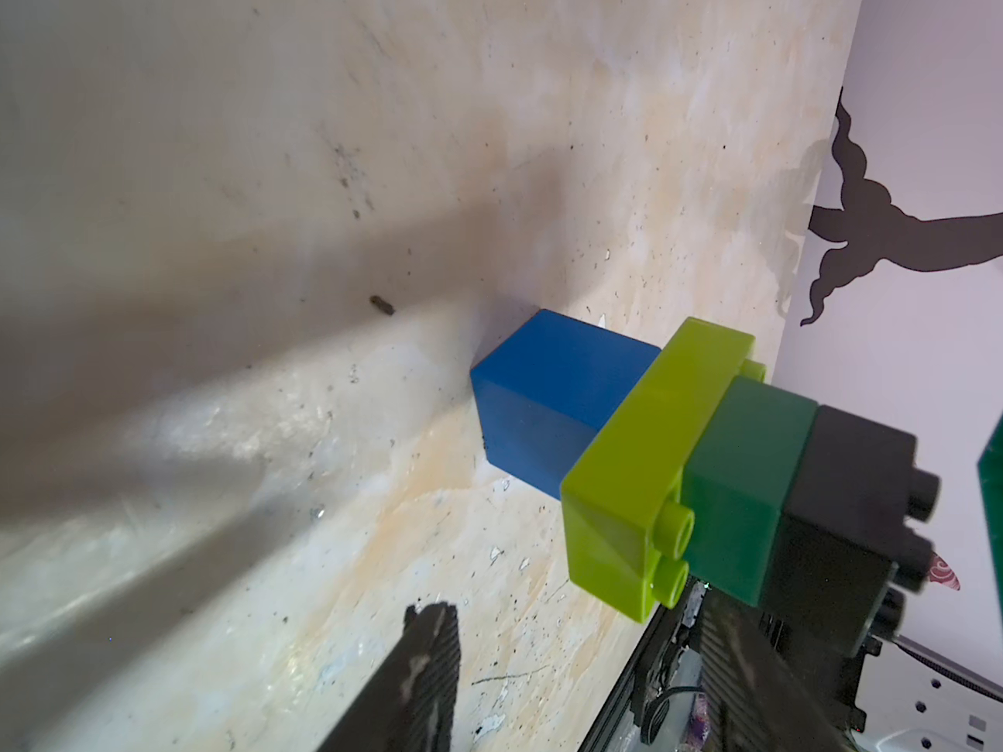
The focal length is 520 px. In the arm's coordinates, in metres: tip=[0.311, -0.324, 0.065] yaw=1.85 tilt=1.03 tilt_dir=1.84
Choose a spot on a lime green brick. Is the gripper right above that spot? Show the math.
Lime green brick: pixel (629, 525)
Going straight down, the gripper lands at: (388, 522)
Error right in the picture ~ 0.012 m
Error up in the picture ~ 0.017 m
Picture right, in the arm's axes = (cos(yaw), sin(yaw)) = (cos(1.85), sin(1.85)) = (-0.276, 0.961)
Picture up, in the arm's axes = (-sin(yaw), cos(yaw)) = (-0.961, -0.276)
Move = error right * picture right + error up * picture up = 0.012 * (-0.276, 0.961) + 0.017 * (-0.961, -0.276) = (-0.020, 0.007) m
Goal = tip + move = (0.311, -0.324) + (-0.020, 0.007) = (0.291, -0.317) m
Distance to move = sqrt((-0.020)**2 + 0.007**2) = 0.021 m
Lined up (within 0.02 m)? 0.021 >= 0.02, so no
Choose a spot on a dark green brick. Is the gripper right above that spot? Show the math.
Dark green brick: pixel (743, 464)
Going straight down, the gripper lands at: (388, 522)
Error right in the picture ~ 0.034 m
Error up in the picture ~ 0.020 m
Picture right, in the arm's axes = (cos(yaw), sin(yaw)) = (cos(1.85), sin(1.85)) = (-0.276, 0.961)
Picture up, in the arm's axes = (-sin(yaw), cos(yaw)) = (-0.961, -0.276)
Move = error right * picture right + error up * picture up = 0.034 * (-0.276, 0.961) + 0.020 * (-0.961, -0.276) = (-0.029, 0.027) m
Goal = tip + move = (0.311, -0.324) + (-0.029, 0.027) = (0.282, -0.297) m
Distance to move = sqrt((-0.029)**2 + 0.027**2) = 0.040 m
Lined up (within 0.02 m)? 0.040 >= 0.02, so no
